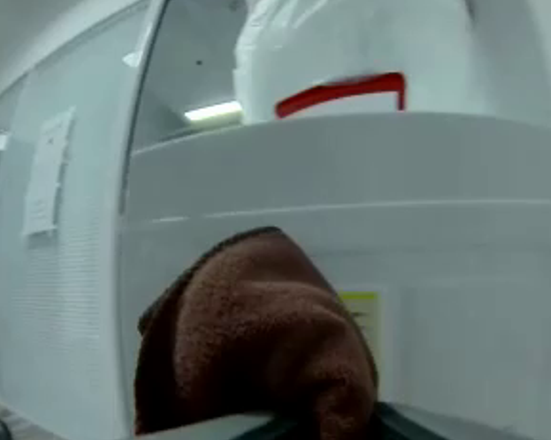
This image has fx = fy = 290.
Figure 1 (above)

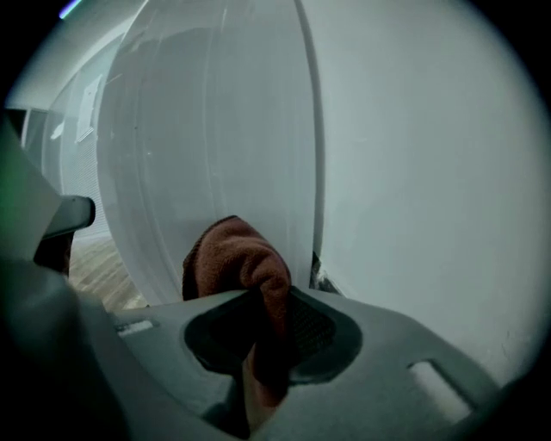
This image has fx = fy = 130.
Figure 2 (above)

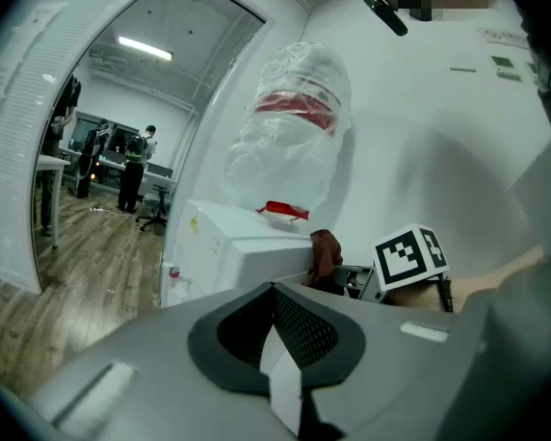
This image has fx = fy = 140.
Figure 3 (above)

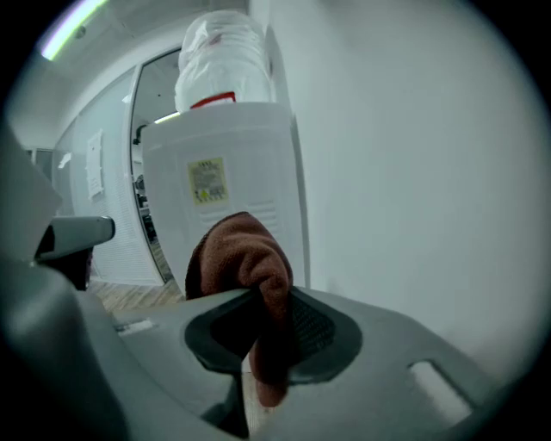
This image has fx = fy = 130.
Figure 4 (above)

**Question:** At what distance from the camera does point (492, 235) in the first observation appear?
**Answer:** 11.2 centimeters or so.

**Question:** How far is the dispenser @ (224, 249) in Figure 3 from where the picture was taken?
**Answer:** Looks like 16.8 centimeters.

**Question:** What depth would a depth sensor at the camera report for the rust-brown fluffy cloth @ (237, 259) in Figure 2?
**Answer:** It's roughly 9.3 centimeters from the lens.

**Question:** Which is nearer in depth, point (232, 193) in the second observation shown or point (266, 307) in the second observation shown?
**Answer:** Point (266, 307) in the second observation shown.

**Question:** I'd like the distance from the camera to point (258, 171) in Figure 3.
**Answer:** The camera is 23.7 centimeters from point (258, 171) in Figure 3.

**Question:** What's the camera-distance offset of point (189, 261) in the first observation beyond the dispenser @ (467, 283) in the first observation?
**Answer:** Roughly 3.8 centimeters farther from the camera.

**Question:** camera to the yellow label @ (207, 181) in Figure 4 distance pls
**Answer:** Roughly 19.0 centimeters from the viewpoint.

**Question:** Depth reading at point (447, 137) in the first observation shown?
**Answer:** Around 12.8 centimeters.

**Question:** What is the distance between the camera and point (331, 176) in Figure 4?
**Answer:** Point (331, 176) in Figure 4 sits about 15.9 centimeters away.

